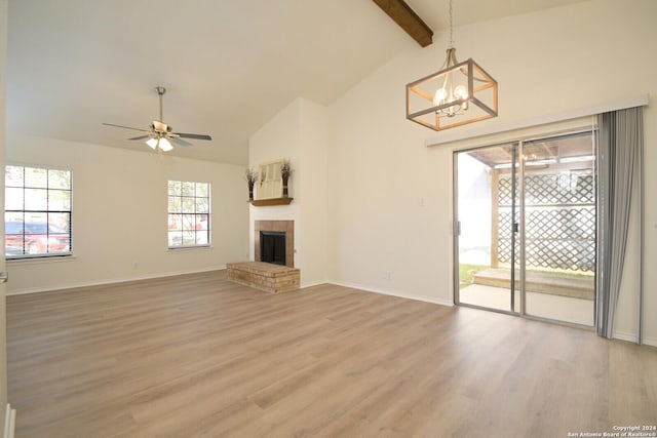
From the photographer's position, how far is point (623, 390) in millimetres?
2170

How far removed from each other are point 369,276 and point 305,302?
134cm

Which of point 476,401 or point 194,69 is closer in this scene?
point 476,401

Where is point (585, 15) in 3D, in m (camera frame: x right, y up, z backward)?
(2.84, 2.24, -3.30)

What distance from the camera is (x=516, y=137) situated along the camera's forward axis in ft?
12.4

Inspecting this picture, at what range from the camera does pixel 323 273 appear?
586cm

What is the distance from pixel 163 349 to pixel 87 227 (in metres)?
4.34

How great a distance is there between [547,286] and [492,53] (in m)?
3.07

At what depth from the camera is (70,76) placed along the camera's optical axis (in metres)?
4.04

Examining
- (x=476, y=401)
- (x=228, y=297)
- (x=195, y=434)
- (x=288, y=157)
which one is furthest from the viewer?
(x=288, y=157)

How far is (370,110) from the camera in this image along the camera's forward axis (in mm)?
5293

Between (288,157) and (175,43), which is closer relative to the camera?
(175,43)

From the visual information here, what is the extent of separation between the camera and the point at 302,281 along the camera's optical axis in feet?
17.9

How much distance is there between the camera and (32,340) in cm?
315

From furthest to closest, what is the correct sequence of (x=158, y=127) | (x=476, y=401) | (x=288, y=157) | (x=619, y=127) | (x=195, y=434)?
(x=288, y=157) > (x=158, y=127) > (x=619, y=127) > (x=476, y=401) > (x=195, y=434)

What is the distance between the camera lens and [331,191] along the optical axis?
19.5 feet

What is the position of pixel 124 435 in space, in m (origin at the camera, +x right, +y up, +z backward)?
(-1.18, -1.25, -1.73)

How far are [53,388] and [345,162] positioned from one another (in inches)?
189

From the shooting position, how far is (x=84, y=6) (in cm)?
320

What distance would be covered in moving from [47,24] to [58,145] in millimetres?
3019

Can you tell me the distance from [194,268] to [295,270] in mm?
3267

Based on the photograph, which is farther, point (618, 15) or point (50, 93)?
point (50, 93)

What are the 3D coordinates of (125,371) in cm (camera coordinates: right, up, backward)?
(-167, -126, -247)
